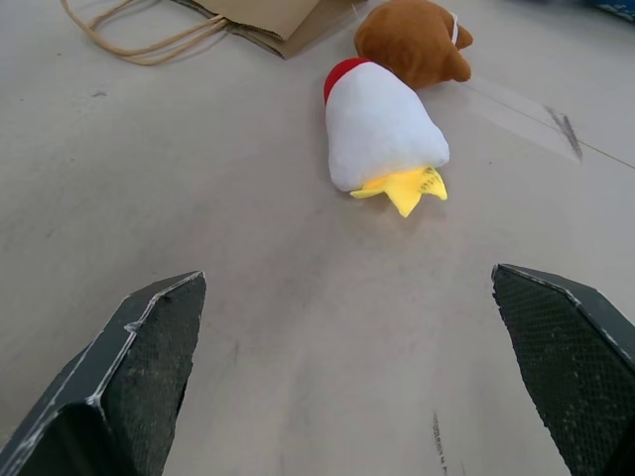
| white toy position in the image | [382, 128] |
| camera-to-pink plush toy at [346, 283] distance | not in view |
